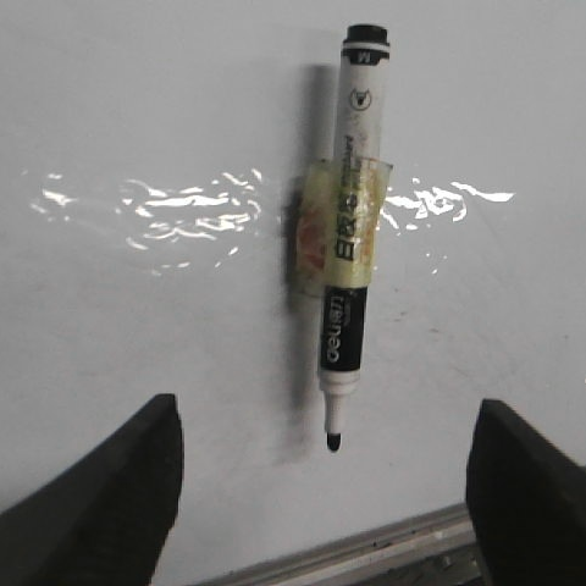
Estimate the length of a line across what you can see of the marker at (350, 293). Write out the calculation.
Real size ≈ 13.2 cm
Edges: (338, 449), (372, 25)
Apparent size = √((372 − 338)² + (449 − 25)²) = 425 px
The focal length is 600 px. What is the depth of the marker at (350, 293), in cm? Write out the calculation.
Depth = focal length × real size / apparent size = 600 × 13.2 / 425 = 18.6 cm
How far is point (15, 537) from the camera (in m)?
0.067
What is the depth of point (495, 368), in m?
0.264
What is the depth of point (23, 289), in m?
0.179
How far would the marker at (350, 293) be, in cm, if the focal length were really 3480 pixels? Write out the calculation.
Depth = focal length × real size / apparent size = 3480 × 13.2 / 425 = 108.1 cm
